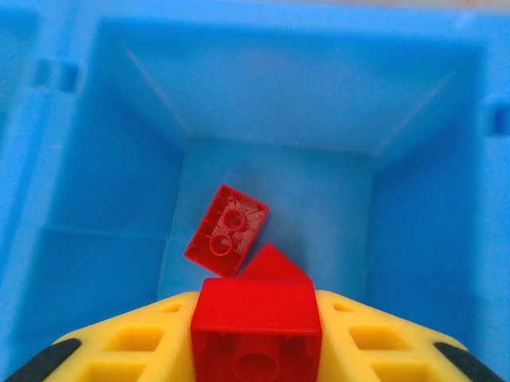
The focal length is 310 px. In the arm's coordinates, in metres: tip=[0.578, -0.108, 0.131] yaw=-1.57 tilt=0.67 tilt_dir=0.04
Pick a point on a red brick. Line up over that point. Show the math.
Red brick: at (256, 314)
Going straight down, the gripper lands at: (255, 307)
Offset right in the image ≈ 0.001 m
Offset up in the image ≈ 0.001 m
Image right, in the arm's axes = (cos(yaw), sin(yaw)) = (cos(-1.57), sin(-1.57)) = (0.001, -1.000)
Image up, in the arm's axes = (-sin(yaw), cos(yaw)) = (1.000, 0.001)
Move = offset right × image right + offset up × image up = 0.001 × (0.001, -1.000) + 0.001 × (1.000, 0.001) = (0.001, -0.001) m
Goal = tip + move = (0.578, -0.108) + (0.001, -0.001) = (0.579, -0.109) m
Length of the move = √(0.001² + (-0.001)²) = 0.001 m
Lined up already (within 0.02 m)? 0.001 < 0.02, so yes
